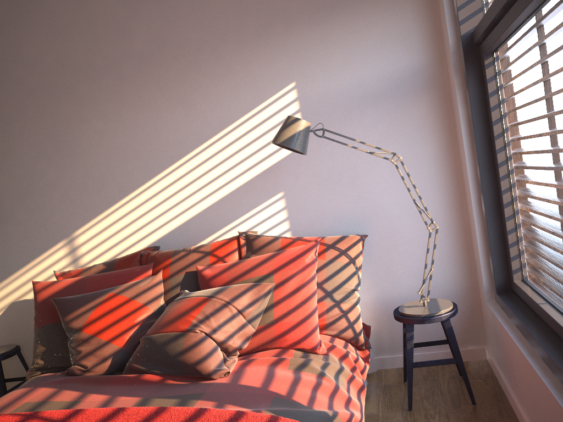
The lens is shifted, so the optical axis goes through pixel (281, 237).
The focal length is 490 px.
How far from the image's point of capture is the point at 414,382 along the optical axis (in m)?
2.85

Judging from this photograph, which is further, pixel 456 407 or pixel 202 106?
pixel 202 106

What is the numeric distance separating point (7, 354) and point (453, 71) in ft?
10.9

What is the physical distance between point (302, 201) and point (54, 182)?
1.76 m

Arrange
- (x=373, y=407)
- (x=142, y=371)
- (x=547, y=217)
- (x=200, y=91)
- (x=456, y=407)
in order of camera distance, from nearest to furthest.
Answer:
(x=547, y=217), (x=142, y=371), (x=456, y=407), (x=373, y=407), (x=200, y=91)

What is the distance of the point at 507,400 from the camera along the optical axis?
2.45 m

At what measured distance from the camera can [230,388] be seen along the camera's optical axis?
1.94 metres

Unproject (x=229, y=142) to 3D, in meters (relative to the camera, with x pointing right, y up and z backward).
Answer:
(-0.33, 0.61, -3.10)

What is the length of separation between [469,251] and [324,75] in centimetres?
137

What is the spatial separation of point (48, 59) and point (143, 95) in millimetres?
725

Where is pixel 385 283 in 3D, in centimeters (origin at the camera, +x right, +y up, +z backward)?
(65, -29, -303)

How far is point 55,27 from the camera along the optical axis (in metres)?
3.23

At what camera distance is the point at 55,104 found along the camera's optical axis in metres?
3.31

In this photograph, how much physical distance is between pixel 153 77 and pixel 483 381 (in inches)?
107

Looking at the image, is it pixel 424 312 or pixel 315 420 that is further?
pixel 424 312

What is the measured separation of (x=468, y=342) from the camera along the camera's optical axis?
9.79 feet

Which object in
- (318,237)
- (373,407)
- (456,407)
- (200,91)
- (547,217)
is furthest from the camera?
(200,91)

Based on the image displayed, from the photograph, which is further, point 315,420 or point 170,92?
point 170,92

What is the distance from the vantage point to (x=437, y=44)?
2.77 m

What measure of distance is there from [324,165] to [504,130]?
1026 mm

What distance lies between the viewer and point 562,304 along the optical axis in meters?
1.97

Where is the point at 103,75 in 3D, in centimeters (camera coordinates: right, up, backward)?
(-117, 107, -321)

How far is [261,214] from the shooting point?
3129 millimetres
